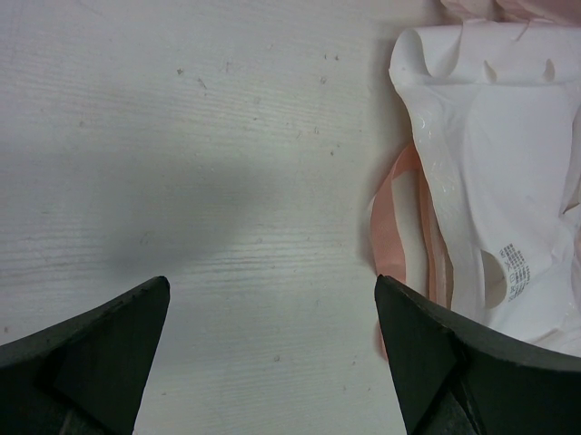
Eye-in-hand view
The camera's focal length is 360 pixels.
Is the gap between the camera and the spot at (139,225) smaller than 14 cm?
No.
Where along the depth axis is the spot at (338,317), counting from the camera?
25.5 cm.
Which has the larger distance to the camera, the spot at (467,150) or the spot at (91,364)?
The spot at (467,150).
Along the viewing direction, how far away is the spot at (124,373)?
10.5 cm.
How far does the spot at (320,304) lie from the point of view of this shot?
24.6 cm.
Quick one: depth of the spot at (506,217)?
23.4 cm.
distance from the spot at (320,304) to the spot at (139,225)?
12.9 cm.
